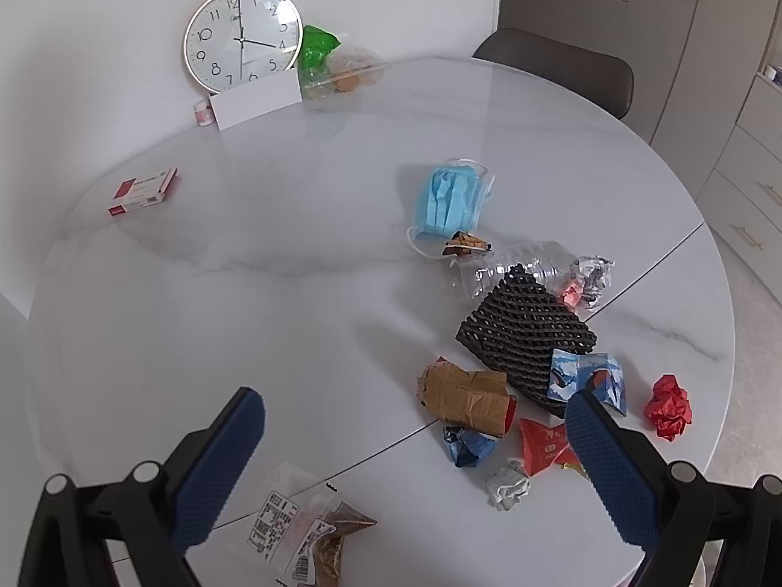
Work out whether the clock or the orange-red wrapper seen at 670,412 is the more distant one.
(a) the orange-red wrapper (b) the clock
Answer:
(b) the clock
For my lab report, what is the width of the blue face mask?
(a) 14 mm (b) 25 mm (c) 80 mm (d) 45 mm
Answer:
(c) 80 mm
How far back from the lens is the blue face mask?
(a) 806 mm (b) 451 mm
Answer:
(b) 451 mm
